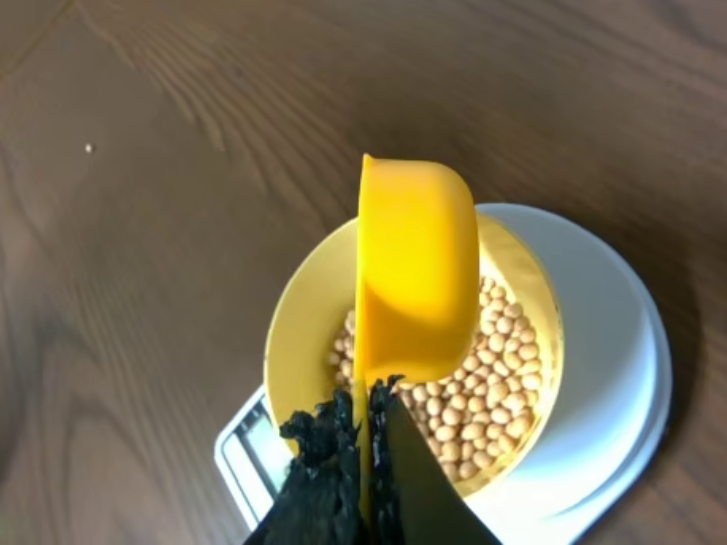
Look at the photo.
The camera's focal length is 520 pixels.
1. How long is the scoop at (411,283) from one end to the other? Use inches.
2.4 in
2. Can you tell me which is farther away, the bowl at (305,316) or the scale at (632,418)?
the bowl
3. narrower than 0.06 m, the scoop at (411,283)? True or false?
true
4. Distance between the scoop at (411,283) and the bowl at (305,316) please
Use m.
0.113 m
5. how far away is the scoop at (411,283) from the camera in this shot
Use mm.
129 mm
